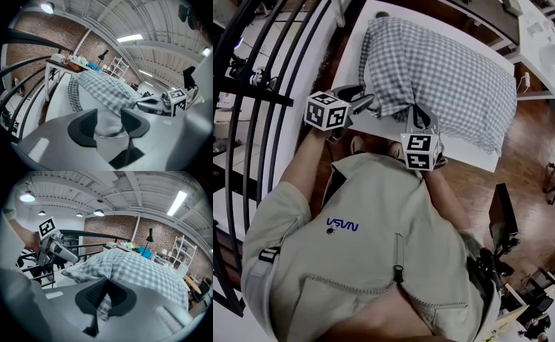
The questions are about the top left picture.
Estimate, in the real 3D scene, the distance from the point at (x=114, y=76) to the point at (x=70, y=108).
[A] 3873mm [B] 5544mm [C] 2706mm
[A] 3873mm
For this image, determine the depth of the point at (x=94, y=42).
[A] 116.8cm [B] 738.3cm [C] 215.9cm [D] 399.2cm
[C] 215.9cm
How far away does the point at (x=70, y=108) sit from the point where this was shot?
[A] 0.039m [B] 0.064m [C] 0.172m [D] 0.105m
[C] 0.172m
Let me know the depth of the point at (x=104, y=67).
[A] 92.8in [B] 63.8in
[A] 92.8in
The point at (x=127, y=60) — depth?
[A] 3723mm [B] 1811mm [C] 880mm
[A] 3723mm
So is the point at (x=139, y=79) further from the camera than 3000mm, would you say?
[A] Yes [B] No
[A] Yes
